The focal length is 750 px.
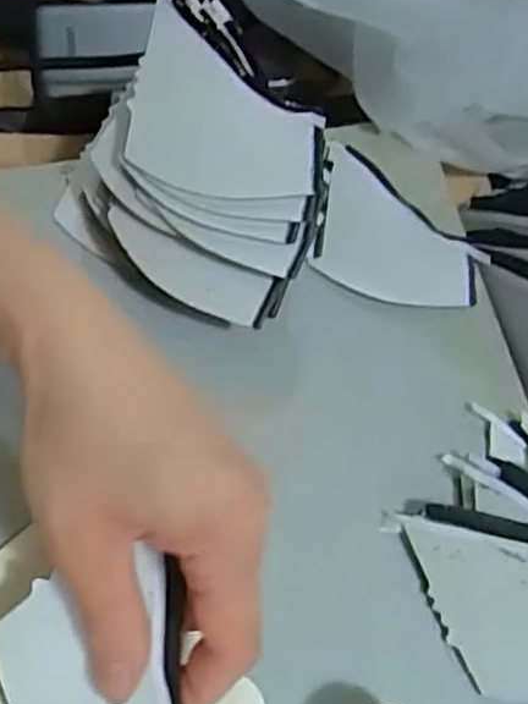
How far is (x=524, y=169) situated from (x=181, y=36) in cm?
19.7

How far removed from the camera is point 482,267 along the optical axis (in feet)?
1.146

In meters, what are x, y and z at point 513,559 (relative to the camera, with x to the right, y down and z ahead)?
(0.092, 0.077, 0.281)

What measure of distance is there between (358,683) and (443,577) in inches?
1.99

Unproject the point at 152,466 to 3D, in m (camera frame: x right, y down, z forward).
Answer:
(-0.032, 0.033, 0.215)

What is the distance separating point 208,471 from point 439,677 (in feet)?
0.438

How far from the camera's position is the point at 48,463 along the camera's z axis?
214 millimetres

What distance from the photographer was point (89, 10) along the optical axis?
1.219 feet

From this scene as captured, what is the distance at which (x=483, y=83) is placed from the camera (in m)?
0.324

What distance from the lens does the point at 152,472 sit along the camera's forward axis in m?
0.215

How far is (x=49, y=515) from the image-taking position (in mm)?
217

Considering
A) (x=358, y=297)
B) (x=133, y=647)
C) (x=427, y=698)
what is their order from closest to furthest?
(x=133, y=647) < (x=427, y=698) < (x=358, y=297)

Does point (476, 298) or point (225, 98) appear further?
point (476, 298)

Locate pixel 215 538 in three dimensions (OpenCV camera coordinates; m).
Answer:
(-0.014, 0.054, 0.215)

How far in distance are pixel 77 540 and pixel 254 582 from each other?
0.054m

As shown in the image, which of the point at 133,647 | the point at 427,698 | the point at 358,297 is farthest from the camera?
the point at 358,297

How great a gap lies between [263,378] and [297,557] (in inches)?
2.98

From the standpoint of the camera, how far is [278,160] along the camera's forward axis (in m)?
0.289

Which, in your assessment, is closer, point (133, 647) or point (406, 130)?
point (133, 647)

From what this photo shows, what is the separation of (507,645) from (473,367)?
0.114 m

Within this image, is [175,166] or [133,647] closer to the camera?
[133,647]

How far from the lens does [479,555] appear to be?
0.933 feet

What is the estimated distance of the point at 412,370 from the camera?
12.94 inches
